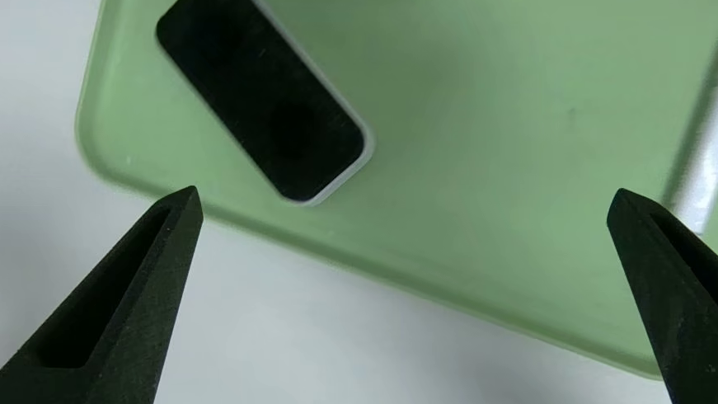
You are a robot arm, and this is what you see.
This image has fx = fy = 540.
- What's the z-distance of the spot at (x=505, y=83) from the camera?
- Estimated at 11.1 in.
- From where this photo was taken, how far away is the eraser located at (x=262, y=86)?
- It's about 10.8 in away.
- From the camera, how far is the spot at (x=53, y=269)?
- The camera is 13.6 in from the spot at (x=53, y=269).
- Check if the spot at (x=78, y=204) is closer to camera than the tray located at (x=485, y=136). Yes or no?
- No.
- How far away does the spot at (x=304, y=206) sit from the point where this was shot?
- About 12.1 in.
